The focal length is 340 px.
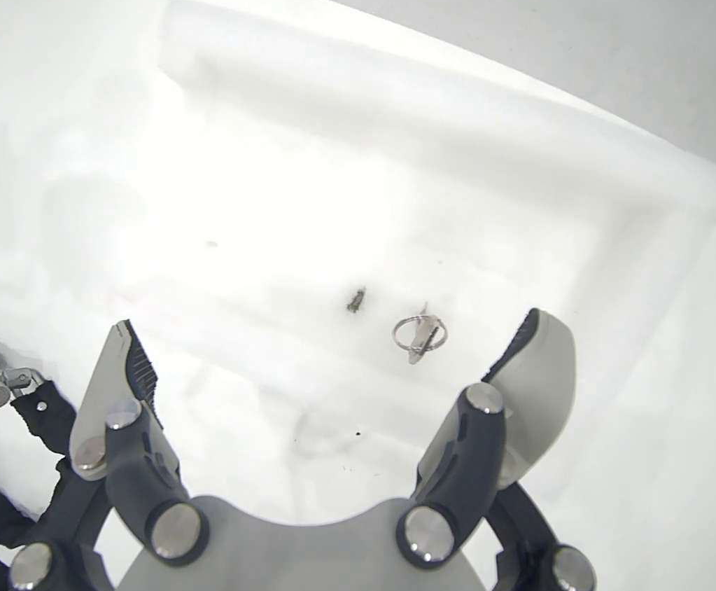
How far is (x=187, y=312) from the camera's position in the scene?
0.211 metres

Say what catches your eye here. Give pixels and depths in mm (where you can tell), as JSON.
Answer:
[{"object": "shallow white foam tray", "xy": [369, 99], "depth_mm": 151}, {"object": "wire ring", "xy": [420, 332]}]

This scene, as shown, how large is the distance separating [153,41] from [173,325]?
17.7cm

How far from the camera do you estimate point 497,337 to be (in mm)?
188

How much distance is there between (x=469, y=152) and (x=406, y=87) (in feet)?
0.143

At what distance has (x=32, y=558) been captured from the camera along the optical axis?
0.173 feet

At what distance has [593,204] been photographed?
16.6cm

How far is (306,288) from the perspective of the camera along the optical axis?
192 mm

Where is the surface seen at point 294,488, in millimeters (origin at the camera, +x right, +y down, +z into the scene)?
(-48, 141, 233)

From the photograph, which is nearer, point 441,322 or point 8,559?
point 441,322

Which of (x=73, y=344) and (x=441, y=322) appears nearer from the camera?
(x=441, y=322)

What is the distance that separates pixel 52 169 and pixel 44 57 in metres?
0.074

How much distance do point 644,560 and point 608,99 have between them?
29.0 cm

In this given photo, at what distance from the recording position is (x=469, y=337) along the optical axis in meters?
0.189

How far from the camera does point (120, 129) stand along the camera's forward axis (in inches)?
7.58

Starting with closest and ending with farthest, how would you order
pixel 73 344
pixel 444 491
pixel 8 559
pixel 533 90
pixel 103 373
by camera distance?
1. pixel 444 491
2. pixel 103 373
3. pixel 533 90
4. pixel 73 344
5. pixel 8 559

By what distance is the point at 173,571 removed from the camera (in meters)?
0.048

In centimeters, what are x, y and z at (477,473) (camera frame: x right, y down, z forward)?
(2.5, 3.7, 7.1)
